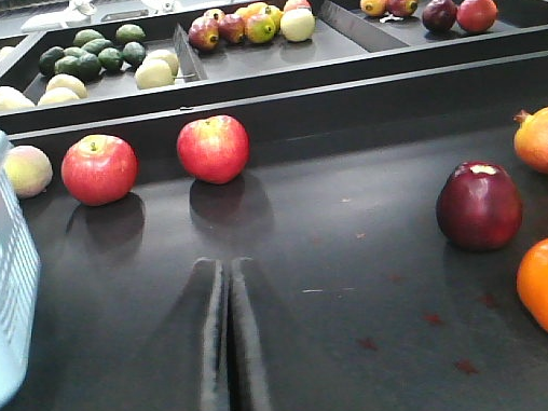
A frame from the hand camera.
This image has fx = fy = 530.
Suppose the image is mirrored so that its top and bottom trade places. Is the orange located at (x=545, y=271) then on the right or left side?
[A] right [B] left
A
Would packing the orange located at (x=545, y=271) away shrink the tally of items right of the gripper in the camera's view?
[A] no [B] yes
B
